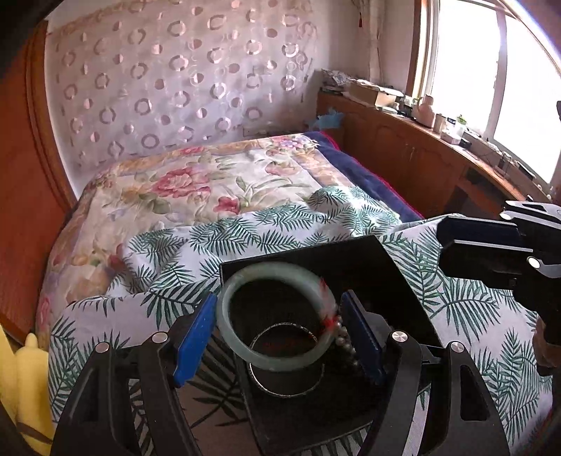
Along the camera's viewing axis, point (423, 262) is 8.8in out.
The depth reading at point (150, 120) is 52.2in.
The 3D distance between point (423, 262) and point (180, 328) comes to 10.3in.
